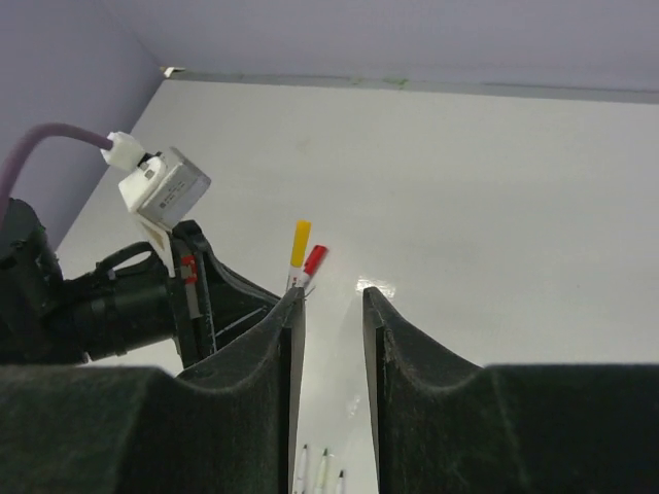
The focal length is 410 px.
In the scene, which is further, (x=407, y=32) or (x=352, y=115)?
(x=352, y=115)

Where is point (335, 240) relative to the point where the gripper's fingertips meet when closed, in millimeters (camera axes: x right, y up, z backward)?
(0, 31, -372)

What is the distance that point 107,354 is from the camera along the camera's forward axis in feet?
0.866

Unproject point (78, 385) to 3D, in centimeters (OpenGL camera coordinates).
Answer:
(-2.2, -1.1, -3.4)

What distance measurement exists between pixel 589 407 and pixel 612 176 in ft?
1.685

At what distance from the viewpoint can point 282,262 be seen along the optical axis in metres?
0.532

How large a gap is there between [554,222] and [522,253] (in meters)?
0.051

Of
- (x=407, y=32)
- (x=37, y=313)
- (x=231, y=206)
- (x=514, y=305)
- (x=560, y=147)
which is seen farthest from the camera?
(x=231, y=206)

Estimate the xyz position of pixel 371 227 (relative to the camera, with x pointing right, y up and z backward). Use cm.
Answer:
(4.4, 3.1, -51.4)

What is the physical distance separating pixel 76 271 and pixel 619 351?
73.9 cm

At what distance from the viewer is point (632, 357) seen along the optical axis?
1.217 ft

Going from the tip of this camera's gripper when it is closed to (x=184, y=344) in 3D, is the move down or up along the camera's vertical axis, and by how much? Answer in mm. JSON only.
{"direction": "down", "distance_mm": 47}

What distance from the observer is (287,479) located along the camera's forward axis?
9.3 cm

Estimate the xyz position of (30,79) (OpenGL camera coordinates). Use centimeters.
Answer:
(-48.1, 27.1, -62.7)

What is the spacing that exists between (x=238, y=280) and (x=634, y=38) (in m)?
0.495

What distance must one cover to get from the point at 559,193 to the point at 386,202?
201 millimetres

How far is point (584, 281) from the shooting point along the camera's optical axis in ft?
1.347

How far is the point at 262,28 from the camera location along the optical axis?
625mm

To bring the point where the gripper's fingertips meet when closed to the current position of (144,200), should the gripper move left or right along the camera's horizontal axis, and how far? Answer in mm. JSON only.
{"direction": "left", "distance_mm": 110}

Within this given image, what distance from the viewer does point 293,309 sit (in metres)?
0.118

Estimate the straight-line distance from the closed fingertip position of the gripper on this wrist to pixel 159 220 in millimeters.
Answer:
146

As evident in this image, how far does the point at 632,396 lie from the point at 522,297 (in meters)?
0.428

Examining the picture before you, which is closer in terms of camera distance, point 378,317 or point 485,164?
point 378,317

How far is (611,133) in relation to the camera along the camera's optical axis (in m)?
0.468

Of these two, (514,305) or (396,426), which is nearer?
(396,426)

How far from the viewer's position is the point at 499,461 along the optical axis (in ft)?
0.110

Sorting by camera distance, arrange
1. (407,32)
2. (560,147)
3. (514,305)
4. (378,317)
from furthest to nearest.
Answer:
(407,32) → (560,147) → (514,305) → (378,317)
